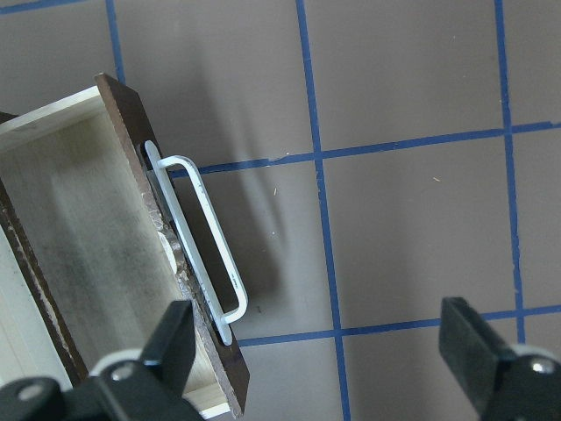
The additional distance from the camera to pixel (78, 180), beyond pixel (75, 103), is 2.3 inches.
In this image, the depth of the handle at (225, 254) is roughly 15.0 inches.
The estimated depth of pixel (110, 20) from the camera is 20.3 inches.
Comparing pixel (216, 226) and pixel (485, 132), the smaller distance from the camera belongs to pixel (216, 226).
